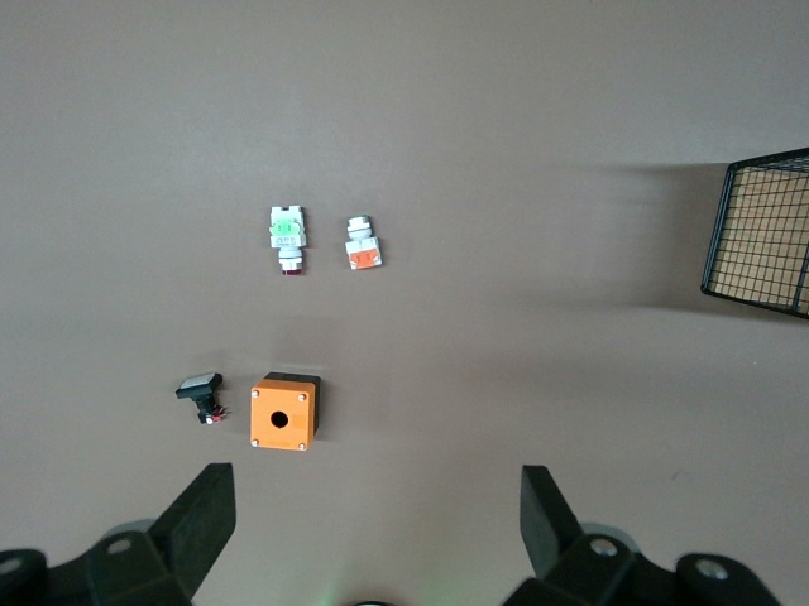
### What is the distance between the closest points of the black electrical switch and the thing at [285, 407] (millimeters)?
61

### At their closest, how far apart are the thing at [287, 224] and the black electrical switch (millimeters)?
165

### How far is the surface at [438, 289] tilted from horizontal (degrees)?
0

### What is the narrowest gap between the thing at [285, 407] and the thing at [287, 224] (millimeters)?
129

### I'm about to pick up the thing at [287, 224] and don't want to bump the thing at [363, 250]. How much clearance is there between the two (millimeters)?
51

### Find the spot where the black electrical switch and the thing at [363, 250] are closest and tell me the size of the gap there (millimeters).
232

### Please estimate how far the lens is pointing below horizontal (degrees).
80

